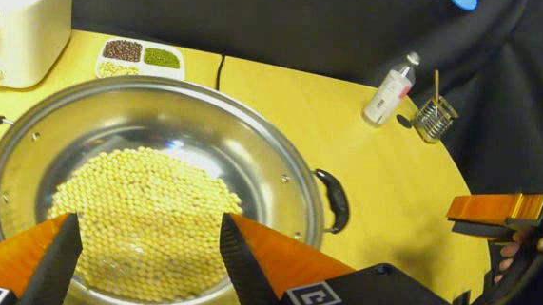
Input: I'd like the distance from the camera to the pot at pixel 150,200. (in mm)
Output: 286 mm
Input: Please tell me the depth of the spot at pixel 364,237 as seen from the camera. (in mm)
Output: 450 mm
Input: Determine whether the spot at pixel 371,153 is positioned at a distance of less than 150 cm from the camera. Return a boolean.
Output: true
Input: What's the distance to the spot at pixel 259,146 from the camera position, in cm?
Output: 32.8 cm
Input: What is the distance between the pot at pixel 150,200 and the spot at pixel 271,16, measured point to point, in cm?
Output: 50.2 cm
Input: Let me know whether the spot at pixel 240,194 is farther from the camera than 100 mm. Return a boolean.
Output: true
